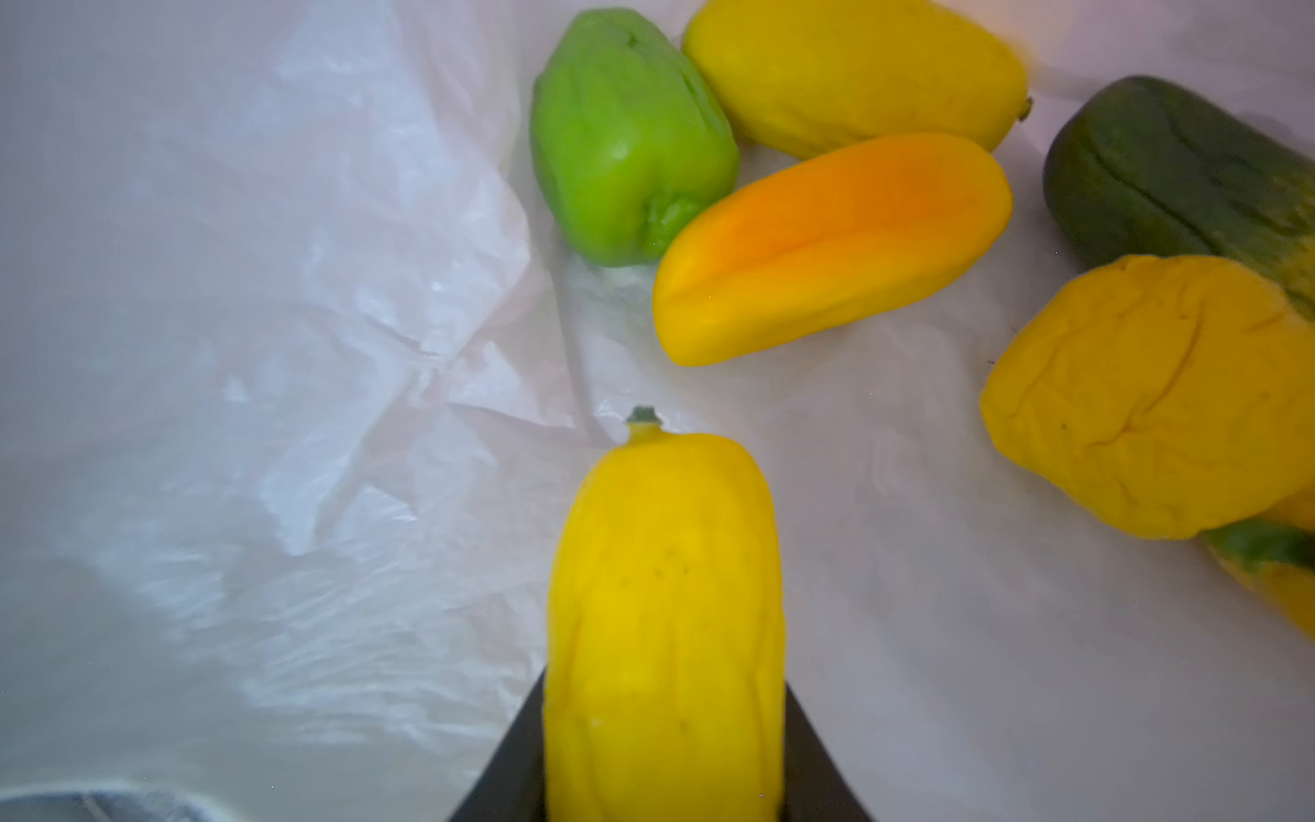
[request] Please say whether the orange oblong fruit at pixel (860,229) is narrow enough for gripper fingers that open to 2.3 cm. Yes or no?
[reply] No
[request] Which way along the image's horizontal axis does the yellow fruit at pixel (1148,395) need to go to meet the orange oblong fruit at pixel (860,229)? Reply with left or right.
[reply] Left
